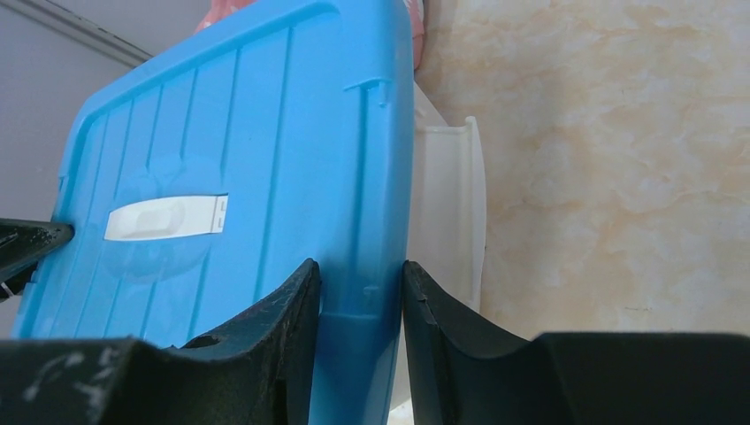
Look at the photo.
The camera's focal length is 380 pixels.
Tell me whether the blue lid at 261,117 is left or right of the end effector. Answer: Left
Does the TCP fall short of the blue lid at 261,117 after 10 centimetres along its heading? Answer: No
